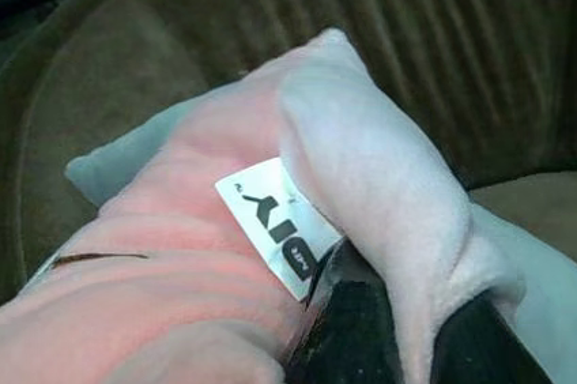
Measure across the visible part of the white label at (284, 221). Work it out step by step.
True size ≈ 1.4 cm
Opposite edges: (253, 247), (309, 202)
Size in the image = √((309 - 253)² + (247 - 202)²) = 72 px
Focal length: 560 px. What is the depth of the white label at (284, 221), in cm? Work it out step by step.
Distance = focal length × true size / size in the image = 560 × 1.4 / 72 = 10.9 cm
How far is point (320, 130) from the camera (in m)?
0.110
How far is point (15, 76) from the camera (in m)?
0.512
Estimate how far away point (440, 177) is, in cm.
8.5
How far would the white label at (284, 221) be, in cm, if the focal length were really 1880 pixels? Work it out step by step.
Distance = focal length × true size / size in the image = 1880 × 1.4 / 72 = 36.6 cm
